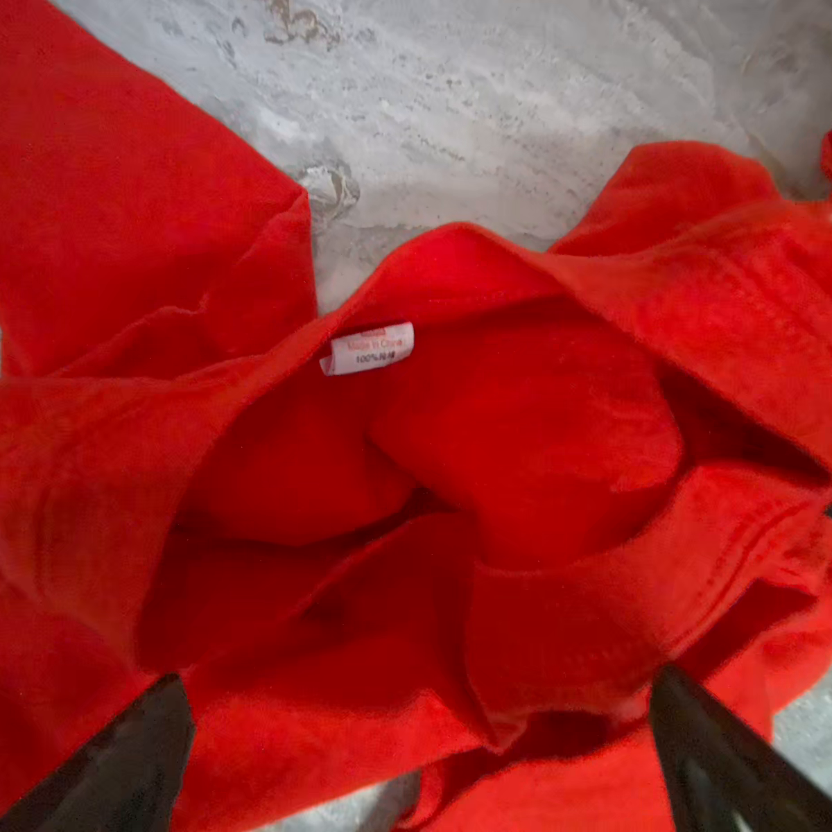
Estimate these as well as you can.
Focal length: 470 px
Q1. Where does the small white label lie, in cm, relative to the point between the gripper's closed fingertips? Use camera axes x right, y down, z forward.
A1. -1.5, -7.1, 3.7

